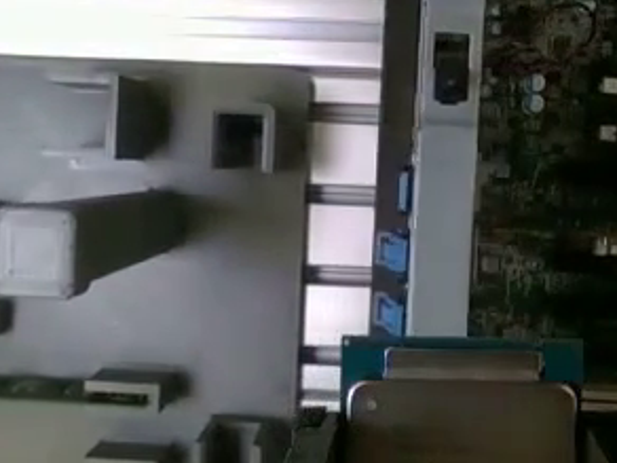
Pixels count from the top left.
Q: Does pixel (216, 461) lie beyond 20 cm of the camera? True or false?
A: true
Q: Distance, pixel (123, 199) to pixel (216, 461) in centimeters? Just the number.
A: 13.3
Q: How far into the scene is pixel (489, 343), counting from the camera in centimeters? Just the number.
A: 16.0
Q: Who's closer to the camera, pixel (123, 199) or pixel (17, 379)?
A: pixel (123, 199)
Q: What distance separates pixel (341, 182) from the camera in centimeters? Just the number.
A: 40.4
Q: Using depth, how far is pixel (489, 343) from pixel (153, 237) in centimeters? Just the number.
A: 23.9
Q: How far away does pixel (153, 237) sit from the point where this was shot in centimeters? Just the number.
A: 37.6
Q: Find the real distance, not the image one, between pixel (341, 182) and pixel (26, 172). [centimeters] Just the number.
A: 15.1
